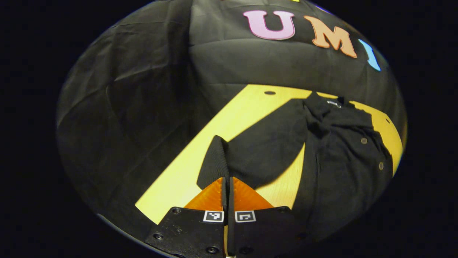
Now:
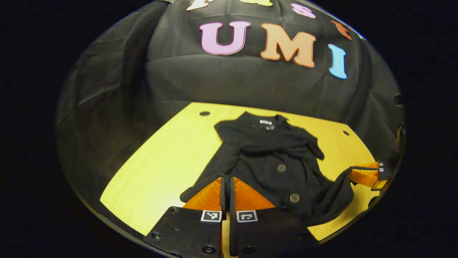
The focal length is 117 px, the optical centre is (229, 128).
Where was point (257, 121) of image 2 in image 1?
[325, 101]
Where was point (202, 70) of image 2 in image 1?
[257, 52]
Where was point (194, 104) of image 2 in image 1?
[252, 86]
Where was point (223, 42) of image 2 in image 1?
[273, 28]
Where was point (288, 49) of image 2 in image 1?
[333, 39]
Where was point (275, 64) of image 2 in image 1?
[326, 51]
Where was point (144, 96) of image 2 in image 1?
[191, 80]
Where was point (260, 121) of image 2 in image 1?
[327, 102]
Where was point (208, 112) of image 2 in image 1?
[273, 92]
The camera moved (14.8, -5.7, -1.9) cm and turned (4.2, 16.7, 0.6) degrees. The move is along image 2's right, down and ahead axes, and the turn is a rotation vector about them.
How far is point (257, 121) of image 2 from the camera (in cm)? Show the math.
In image 1: (325, 101)
Lens distortion: too large to triangulate
Depth ≈ 42.5 cm
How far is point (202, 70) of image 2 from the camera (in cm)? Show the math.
In image 1: (257, 52)
Lens distortion: too large to triangulate
Depth ≈ 57.1 cm
